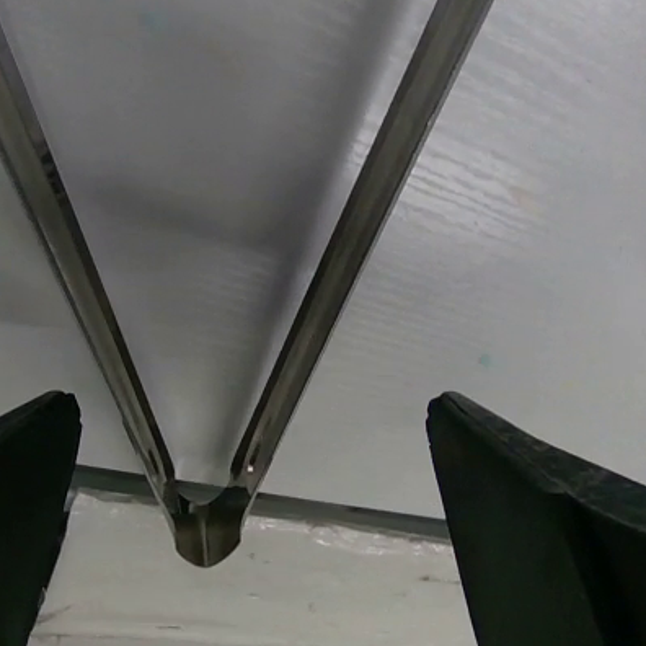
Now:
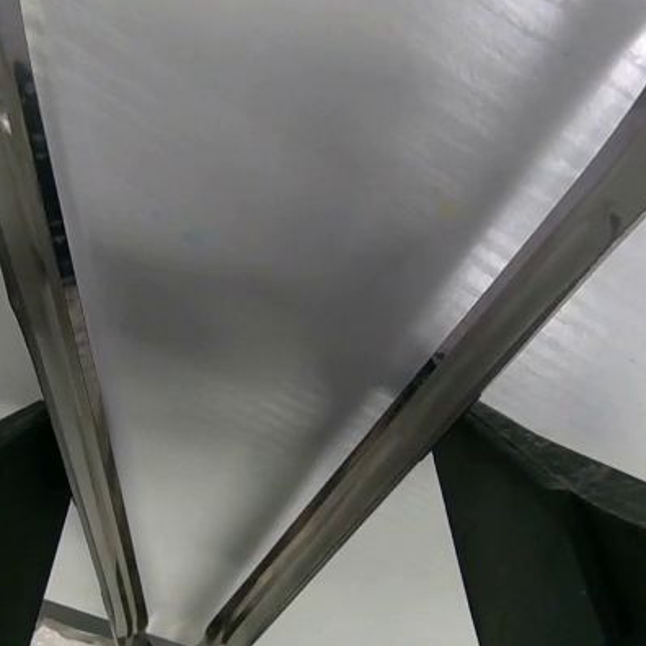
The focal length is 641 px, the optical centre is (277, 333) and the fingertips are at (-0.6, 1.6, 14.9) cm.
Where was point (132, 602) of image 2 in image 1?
[161, 466]
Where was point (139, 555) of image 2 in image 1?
[161, 422]
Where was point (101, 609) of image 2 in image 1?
[137, 465]
